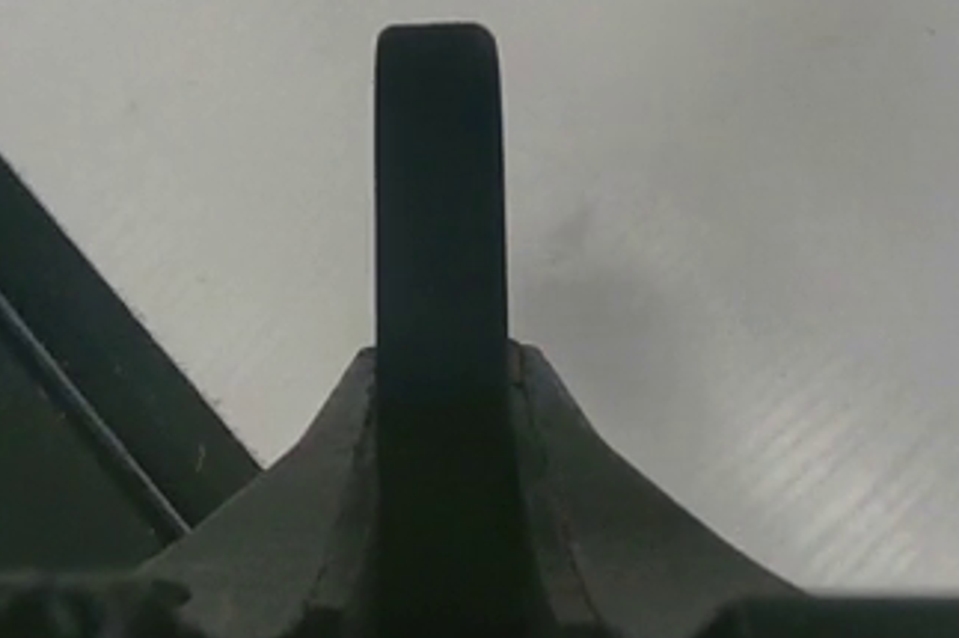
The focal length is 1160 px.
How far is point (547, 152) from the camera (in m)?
0.34
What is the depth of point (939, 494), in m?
0.32
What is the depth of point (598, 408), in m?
0.33
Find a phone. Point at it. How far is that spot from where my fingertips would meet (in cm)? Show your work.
Where the fingertips would meet: at (453, 372), depth ≈ 14.9 cm
Phone: at (437, 191), depth ≈ 11.6 cm
Ahead = object depth − fingertip depth = 11.6 − 14.9 = -3.3 cm
Right of the fingertips ≈ -0.1 cm
Down from the fingertips ≈ -2.2 cm
Total distance = √(ahead² + right² + down²) = √((-3.3)² + (-0.1)² + (-2.2)²) = 4.0 cm
